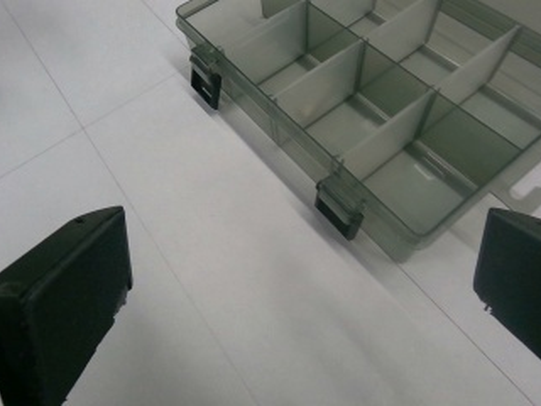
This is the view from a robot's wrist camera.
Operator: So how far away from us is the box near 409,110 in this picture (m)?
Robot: 0.174 metres
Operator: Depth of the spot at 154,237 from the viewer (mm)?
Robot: 202 millimetres
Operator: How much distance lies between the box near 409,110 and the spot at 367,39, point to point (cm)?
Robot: 5.1 centimetres
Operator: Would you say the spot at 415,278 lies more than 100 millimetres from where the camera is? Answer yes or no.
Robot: Yes
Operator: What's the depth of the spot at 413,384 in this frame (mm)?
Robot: 159 millimetres
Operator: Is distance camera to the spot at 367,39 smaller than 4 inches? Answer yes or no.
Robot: No
